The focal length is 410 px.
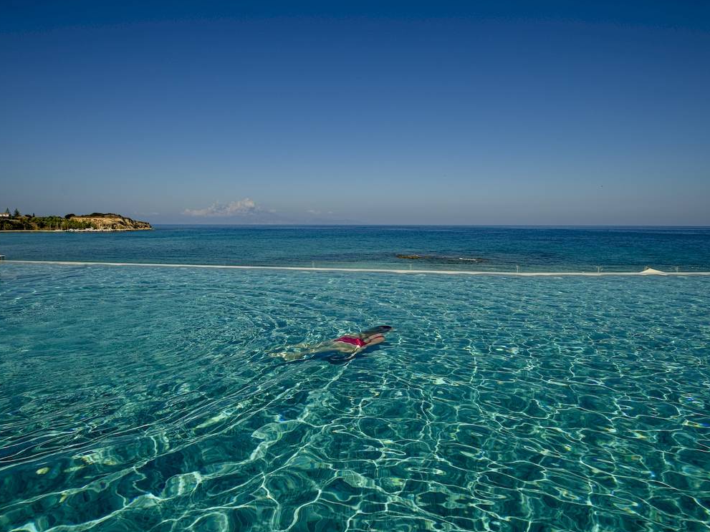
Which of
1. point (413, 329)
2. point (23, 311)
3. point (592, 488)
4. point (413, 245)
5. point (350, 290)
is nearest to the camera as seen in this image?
point (592, 488)

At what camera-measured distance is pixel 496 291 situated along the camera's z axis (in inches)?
490

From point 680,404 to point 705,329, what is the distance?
451cm

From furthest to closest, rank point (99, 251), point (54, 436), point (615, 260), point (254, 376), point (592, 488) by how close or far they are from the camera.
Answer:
point (99, 251) > point (615, 260) > point (254, 376) > point (54, 436) > point (592, 488)

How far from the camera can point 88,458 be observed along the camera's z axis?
3.85 meters

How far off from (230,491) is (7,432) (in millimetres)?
2775

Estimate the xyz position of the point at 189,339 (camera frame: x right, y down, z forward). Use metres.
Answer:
(-3.01, 1.34, 7.52)

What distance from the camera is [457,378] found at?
5.64 meters

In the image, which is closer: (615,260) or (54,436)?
(54,436)

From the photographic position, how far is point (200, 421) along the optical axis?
450 centimetres

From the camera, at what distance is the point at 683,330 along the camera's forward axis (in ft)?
25.9

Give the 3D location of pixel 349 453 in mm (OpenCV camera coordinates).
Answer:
(-45, 1798, 3910)

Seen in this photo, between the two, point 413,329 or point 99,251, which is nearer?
point 413,329

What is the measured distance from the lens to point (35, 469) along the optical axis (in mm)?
3701

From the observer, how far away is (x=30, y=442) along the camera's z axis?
414 centimetres

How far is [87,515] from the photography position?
10.2 feet

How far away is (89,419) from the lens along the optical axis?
458 cm

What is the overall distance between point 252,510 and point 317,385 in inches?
92.2

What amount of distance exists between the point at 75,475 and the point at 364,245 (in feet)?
149

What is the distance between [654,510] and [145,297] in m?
11.8

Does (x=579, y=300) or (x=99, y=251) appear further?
(x=99, y=251)

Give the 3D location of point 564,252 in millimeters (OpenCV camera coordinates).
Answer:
(19635, -1244, 37976)

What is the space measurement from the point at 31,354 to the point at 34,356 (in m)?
0.14
